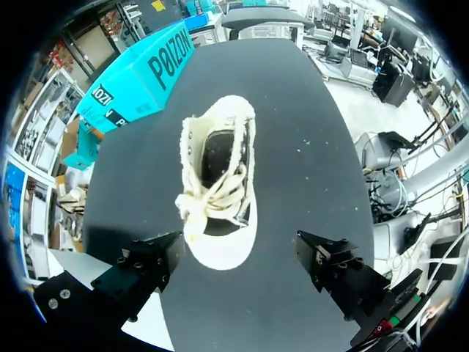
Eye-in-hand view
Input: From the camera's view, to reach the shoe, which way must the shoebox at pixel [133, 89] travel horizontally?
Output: right
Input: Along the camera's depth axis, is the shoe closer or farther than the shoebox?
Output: closer
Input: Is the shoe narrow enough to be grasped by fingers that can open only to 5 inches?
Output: yes
